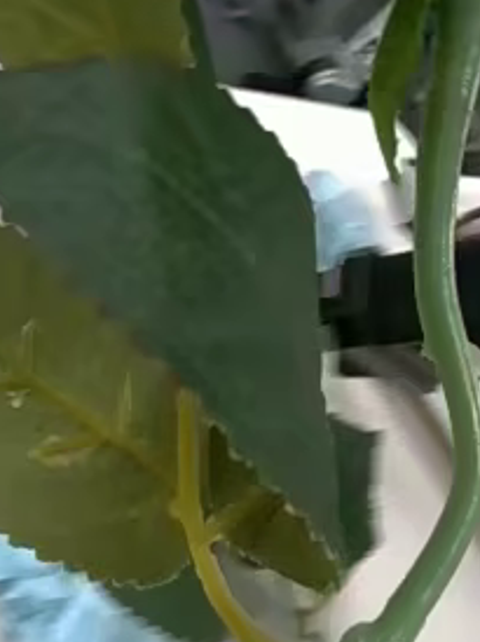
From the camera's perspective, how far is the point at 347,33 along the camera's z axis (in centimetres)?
234.5

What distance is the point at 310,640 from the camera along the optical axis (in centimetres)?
50.9

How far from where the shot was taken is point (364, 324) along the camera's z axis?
0.53 metres

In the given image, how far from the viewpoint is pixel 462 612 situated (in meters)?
0.63

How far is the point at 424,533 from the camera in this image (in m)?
0.66
